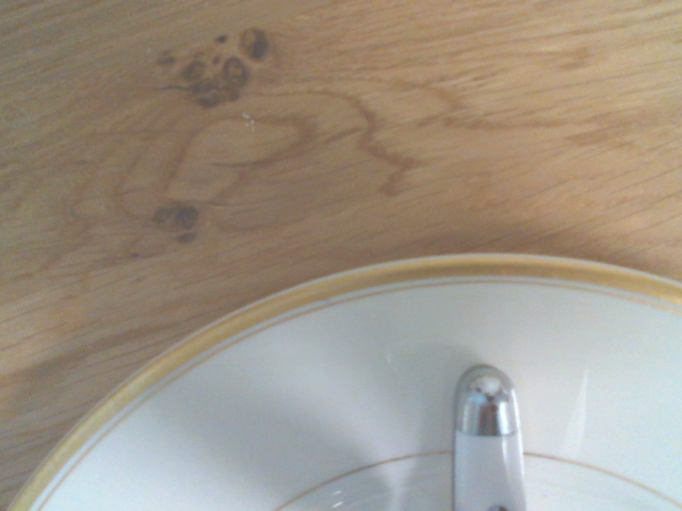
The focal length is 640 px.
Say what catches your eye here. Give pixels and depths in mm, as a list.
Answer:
- plate (266, 415): 154 mm

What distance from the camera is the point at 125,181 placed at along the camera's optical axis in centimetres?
17.8

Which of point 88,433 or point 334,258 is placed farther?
point 334,258

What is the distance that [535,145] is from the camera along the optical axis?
0.573ft

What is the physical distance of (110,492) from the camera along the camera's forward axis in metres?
0.153

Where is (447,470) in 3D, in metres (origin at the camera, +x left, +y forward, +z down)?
(-0.025, 0.158, 0.054)

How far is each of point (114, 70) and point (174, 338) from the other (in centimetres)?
7.5

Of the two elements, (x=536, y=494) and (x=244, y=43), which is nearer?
(x=536, y=494)

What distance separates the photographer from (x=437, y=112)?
0.176 meters

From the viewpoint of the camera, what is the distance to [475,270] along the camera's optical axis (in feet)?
0.496

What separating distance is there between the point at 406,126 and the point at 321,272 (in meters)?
0.046

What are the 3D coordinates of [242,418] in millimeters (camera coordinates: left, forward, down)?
(24, 154, 40)

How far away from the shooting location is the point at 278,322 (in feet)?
0.503

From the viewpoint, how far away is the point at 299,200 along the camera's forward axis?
0.176m

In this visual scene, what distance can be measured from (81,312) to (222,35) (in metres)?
0.085

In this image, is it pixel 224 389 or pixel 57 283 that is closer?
pixel 224 389

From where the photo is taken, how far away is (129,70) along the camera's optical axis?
178 millimetres

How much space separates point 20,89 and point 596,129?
0.156m
